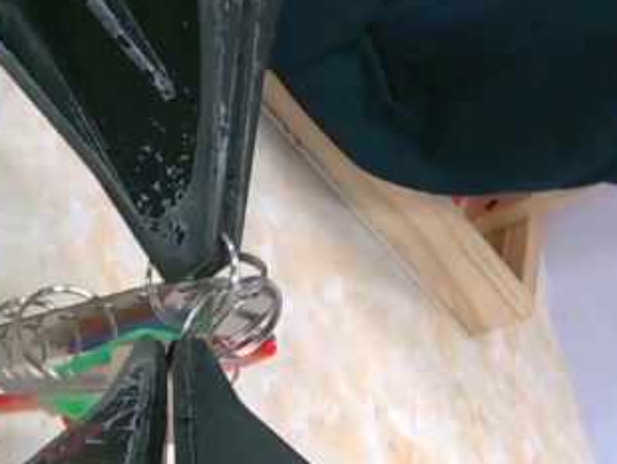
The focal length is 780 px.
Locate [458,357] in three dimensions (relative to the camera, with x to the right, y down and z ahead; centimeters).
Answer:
(10.1, 8.6, 55.1)

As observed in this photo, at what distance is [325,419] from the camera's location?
16.60 inches

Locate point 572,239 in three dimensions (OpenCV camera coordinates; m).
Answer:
(0.222, 0.007, 0.702)

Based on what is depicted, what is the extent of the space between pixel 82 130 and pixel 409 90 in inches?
12.93

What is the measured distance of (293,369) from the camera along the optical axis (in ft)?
1.375

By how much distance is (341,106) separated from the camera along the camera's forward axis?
45.7 centimetres

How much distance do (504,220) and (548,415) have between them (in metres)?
0.151

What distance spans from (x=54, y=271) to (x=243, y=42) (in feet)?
0.680

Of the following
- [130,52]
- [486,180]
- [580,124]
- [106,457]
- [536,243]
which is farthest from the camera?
[536,243]

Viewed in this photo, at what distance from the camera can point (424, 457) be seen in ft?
1.560

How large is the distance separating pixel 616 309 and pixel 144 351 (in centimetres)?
60.2

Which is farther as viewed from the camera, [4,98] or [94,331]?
[4,98]

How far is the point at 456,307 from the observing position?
553 mm

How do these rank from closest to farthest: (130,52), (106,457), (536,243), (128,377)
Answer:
(106,457) < (128,377) < (130,52) < (536,243)

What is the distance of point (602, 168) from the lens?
1.357ft

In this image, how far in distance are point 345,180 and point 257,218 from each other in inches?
3.32

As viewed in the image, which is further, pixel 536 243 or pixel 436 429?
pixel 536 243

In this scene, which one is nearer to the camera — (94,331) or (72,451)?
(72,451)

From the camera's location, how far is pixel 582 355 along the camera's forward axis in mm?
676

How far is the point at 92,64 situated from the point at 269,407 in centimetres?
26.8

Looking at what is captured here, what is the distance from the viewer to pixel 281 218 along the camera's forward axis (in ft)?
1.523

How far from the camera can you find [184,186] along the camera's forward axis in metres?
0.151

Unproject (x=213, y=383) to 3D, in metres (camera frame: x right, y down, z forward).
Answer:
(-0.014, 0.023, 0.115)
